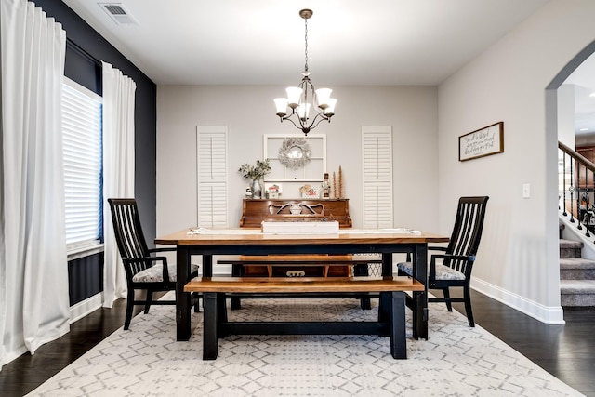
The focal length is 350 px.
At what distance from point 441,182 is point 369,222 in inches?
47.8

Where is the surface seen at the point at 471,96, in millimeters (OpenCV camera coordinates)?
(2135, -1253, 4281)

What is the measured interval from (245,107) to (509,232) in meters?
3.74

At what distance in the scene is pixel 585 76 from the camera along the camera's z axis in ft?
15.9

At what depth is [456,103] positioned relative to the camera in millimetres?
4699

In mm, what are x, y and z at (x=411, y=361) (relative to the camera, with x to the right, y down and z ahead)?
(729, 1041, 2236)

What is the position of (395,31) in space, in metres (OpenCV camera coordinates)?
(0.97, -1.66, 3.47)

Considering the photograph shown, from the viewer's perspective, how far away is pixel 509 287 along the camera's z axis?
3508 millimetres

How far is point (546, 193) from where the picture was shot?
3.01 m

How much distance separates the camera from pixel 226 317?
291 cm

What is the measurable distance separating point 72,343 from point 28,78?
76.2 inches

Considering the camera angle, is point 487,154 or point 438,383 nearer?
point 438,383

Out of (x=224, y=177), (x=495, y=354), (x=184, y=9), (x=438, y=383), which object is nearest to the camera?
(x=438, y=383)

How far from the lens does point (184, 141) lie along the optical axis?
516cm

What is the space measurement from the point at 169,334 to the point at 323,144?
3357mm

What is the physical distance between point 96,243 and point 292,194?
2578mm

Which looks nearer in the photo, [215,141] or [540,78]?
[540,78]

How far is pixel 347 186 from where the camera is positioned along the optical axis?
17.0 feet

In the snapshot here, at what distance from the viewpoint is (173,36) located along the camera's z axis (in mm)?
3590

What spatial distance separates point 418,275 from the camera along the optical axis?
2.57 metres

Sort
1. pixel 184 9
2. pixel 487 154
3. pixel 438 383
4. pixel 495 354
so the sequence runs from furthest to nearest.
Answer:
pixel 487 154 > pixel 184 9 > pixel 495 354 > pixel 438 383

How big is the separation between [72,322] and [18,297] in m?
0.73

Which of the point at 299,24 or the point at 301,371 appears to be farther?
the point at 299,24
